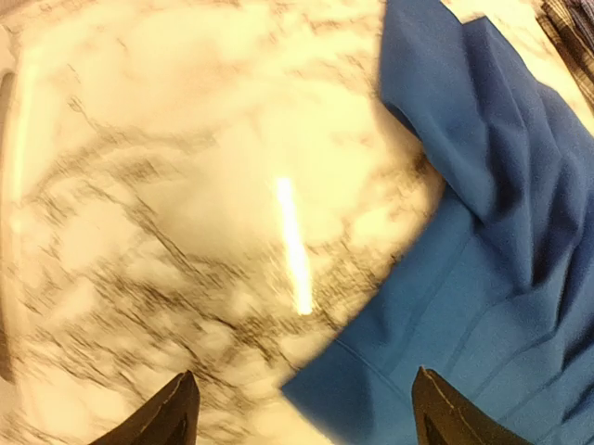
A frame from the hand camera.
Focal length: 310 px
How far off is the blue cloth at 487,303 from the hand's fingertips?
a) 0.07 m
b) 0.15 m
c) 0.10 m
d) 0.21 m
=> b
